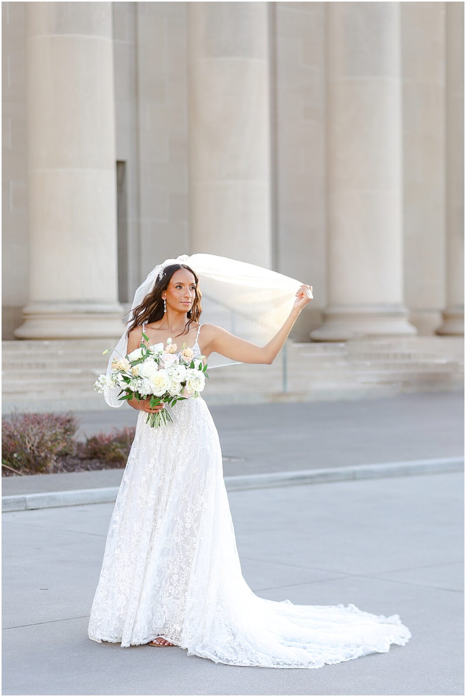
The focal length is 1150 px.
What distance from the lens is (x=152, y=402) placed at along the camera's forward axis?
22.6 ft

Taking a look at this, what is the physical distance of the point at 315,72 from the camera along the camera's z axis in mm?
37156

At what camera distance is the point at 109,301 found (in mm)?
26062

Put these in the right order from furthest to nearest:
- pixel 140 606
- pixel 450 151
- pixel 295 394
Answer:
pixel 450 151
pixel 295 394
pixel 140 606

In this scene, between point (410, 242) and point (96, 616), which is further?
point (410, 242)

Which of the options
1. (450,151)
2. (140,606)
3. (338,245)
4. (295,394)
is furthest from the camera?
(450,151)

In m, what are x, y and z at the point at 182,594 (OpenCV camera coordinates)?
(-0.30, 1.47, 6.84)

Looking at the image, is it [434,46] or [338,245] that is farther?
[434,46]

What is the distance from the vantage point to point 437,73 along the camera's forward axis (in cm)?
3909

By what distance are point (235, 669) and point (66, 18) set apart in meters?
21.3

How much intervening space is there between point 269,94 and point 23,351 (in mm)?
15143

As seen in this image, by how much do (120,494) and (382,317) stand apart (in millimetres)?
25088

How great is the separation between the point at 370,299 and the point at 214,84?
759 cm

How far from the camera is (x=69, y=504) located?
1213cm

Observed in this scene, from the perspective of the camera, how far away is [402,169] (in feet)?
127

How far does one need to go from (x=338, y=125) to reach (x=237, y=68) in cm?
458

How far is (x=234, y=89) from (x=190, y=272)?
21612 millimetres

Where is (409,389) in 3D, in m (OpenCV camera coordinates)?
(4.55, 1.06, 29.52)

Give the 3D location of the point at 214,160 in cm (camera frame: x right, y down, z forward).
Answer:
(-46, -464, 2830)

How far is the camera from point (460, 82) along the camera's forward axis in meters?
37.6

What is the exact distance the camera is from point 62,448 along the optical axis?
14.9m

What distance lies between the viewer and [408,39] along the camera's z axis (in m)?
38.3

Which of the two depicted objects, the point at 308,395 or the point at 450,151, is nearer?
the point at 308,395
